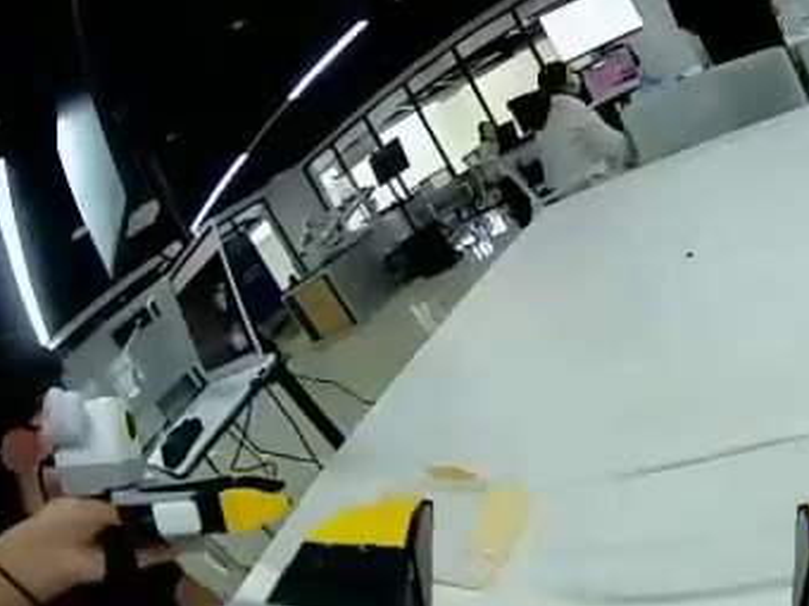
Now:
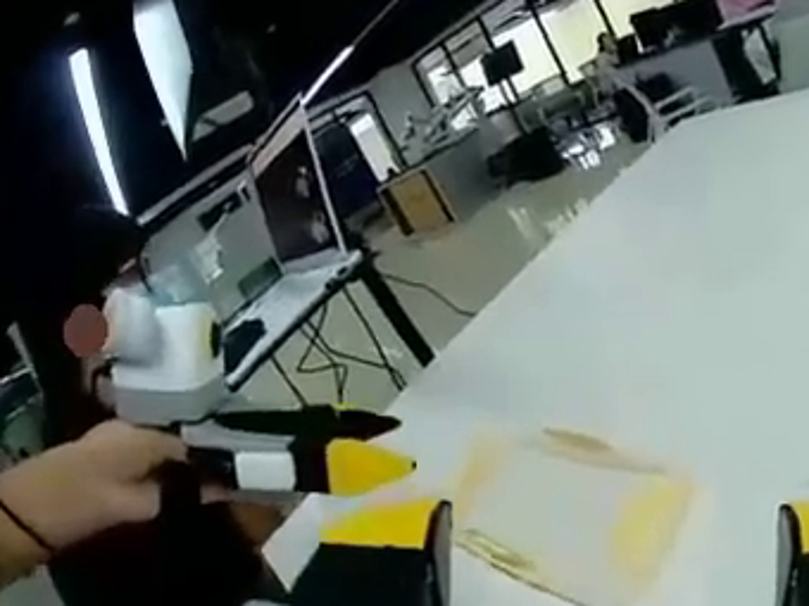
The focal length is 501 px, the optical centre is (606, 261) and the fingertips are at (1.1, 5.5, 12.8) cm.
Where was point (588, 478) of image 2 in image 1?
[457, 501]
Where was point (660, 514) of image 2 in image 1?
[509, 518]
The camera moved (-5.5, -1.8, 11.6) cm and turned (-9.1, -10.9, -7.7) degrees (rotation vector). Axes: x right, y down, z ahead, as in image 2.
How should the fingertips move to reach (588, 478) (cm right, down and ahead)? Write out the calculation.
In image 1: (457, 501)
Lens distortion: too large to triangulate
Estimated depth ≈ 32.3 cm
Right of the camera ≈ -1.2 cm
Down from the camera ≈ 15.1 cm
From the fingertips = (right, down, depth) - fingertips = (-1.2, 15.1, 32.3) - (1.1, 5.5, 12.8) = (-2.3, 9.6, 19.5) cm
Between the fingers? no
